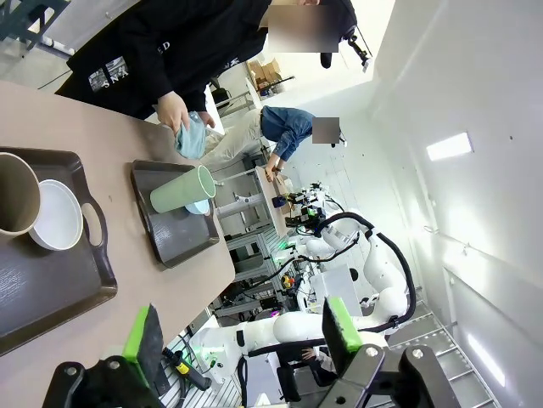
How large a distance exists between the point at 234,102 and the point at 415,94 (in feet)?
8.555

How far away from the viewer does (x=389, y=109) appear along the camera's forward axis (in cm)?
446.2

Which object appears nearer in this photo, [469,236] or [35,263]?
[35,263]

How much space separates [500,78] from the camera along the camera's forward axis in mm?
1787

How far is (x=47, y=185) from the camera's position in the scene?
0.404 m

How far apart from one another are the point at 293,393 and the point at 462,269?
278.4cm

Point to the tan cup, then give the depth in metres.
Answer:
[14, 193], 0.271 metres

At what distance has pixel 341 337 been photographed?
112 millimetres

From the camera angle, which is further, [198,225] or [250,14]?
[198,225]

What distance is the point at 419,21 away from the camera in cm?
261.1

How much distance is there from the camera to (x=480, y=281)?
3.028m

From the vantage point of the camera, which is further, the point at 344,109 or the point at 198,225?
the point at 344,109

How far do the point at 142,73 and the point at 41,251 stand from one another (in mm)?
494

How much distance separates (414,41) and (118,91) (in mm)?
3451

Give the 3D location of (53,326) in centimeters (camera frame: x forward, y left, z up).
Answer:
(35.6, 31.1, -17.1)

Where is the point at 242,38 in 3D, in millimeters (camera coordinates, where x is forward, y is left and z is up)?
(777, 65, 484)

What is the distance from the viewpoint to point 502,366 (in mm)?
2598

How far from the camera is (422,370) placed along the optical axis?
0.268 feet
